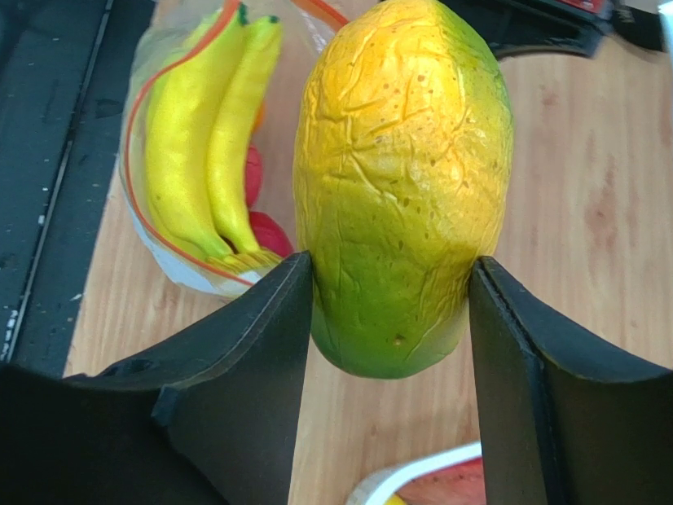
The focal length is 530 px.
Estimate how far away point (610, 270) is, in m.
0.658
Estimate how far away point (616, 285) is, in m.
0.658
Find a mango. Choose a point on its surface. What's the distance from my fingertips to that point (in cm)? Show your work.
Where the fingertips would meet: at (384, 270), depth ≈ 14.9 cm
Mango: at (402, 164), depth ≈ 12.9 cm
Forward = object depth - fingertip depth = 12.9 - 14.9 = -2.0 cm
Right of the fingertips ≈ 0.5 cm
Down from the fingertips ≈ -2.8 cm
Straight-line distance = √(forward² + right² + down²) = √((-2.0)² + 0.5² + (-2.8)²) = 3.5 cm
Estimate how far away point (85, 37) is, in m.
0.445
